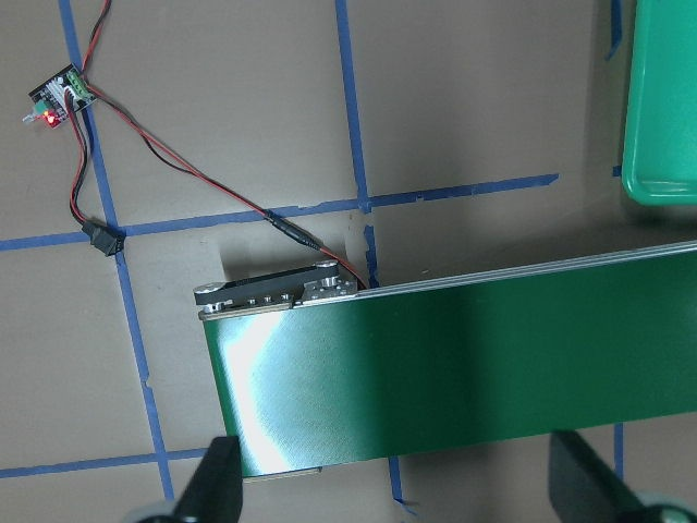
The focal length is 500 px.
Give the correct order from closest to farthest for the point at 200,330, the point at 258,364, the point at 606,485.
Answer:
the point at 606,485 → the point at 258,364 → the point at 200,330

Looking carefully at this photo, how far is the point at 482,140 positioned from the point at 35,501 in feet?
1.951

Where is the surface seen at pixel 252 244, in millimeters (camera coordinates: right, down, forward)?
(-96, -18, 486)

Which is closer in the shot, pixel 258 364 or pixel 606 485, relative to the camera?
pixel 606 485

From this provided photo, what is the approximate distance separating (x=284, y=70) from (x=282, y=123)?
1.83 inches

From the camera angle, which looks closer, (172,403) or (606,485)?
(606,485)

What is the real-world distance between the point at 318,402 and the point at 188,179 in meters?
0.237

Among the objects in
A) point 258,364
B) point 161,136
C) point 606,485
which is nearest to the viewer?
point 606,485

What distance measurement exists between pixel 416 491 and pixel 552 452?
0.446m

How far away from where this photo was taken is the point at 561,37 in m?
0.455

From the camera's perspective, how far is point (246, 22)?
446mm

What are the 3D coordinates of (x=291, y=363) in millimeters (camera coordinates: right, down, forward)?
(-51, 85, 431)

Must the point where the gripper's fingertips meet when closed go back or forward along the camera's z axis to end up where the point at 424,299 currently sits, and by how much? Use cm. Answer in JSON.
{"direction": "forward", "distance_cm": 26.2}

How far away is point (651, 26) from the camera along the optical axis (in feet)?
1.491

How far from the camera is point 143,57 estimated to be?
45.0 cm

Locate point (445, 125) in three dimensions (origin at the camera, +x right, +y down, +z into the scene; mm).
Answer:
(88, -128, 468)

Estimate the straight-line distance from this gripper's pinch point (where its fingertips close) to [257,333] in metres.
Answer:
0.280

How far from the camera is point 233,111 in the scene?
46.1 cm

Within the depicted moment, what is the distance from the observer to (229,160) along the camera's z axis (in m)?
0.470

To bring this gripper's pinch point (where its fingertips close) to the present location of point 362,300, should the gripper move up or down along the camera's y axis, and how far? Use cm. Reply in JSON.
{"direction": "up", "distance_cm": 2.7}

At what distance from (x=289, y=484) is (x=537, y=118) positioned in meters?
0.447

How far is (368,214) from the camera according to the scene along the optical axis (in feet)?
1.583

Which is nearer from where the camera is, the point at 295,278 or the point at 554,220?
the point at 295,278

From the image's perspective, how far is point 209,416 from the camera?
20.53 inches

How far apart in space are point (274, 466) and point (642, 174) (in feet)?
1.428

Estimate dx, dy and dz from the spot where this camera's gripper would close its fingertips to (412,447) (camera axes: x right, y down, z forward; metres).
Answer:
(0.041, 0.105, 0.287)

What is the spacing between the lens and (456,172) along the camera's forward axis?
18.79 inches
